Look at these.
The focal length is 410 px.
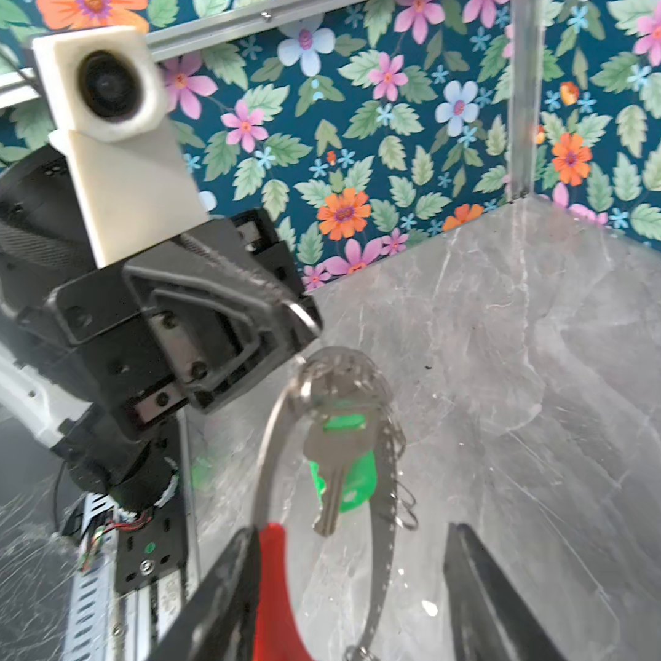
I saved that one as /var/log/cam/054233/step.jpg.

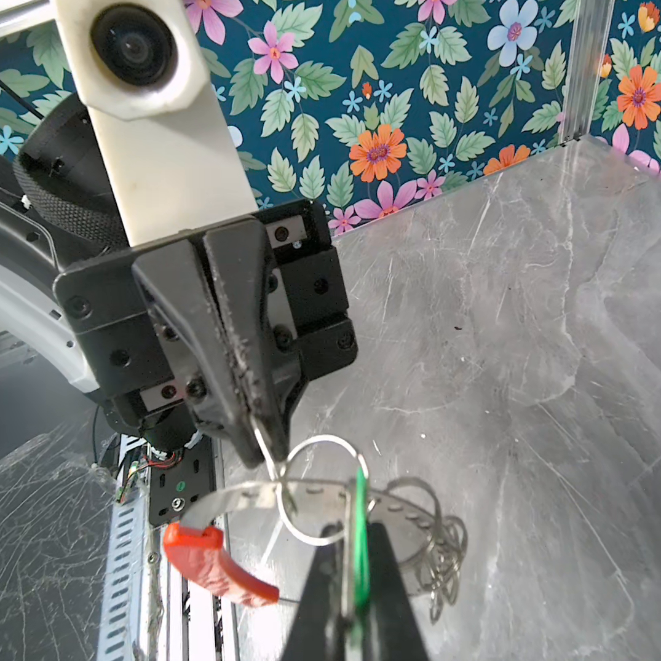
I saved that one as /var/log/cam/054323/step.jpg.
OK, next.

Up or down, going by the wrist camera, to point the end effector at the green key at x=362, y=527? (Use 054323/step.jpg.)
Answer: Up.
